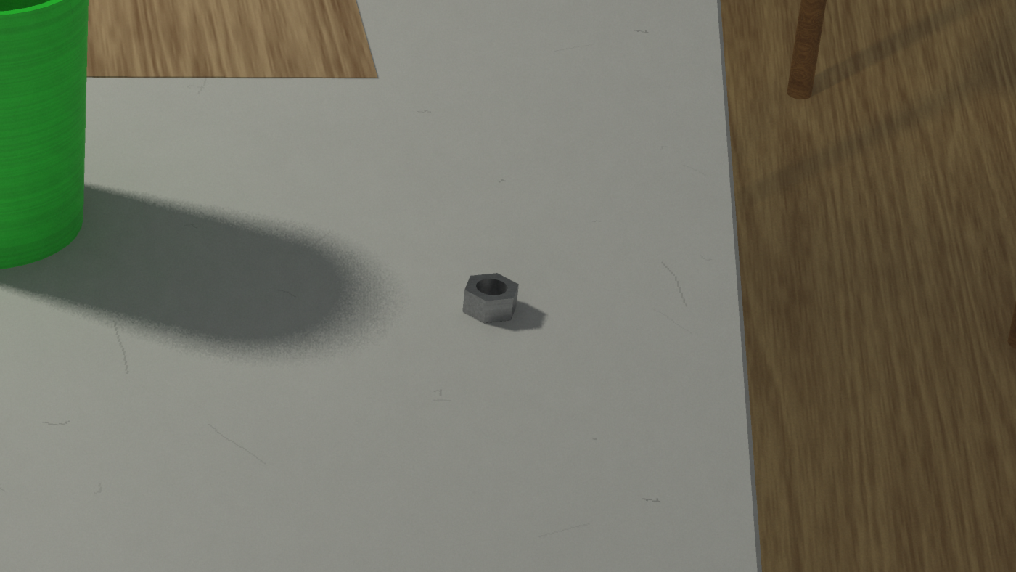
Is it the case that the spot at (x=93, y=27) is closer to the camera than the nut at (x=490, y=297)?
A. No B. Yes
A
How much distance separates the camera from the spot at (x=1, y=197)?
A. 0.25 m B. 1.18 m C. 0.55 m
B
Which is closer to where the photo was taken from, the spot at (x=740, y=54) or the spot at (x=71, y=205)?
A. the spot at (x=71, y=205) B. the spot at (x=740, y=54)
A
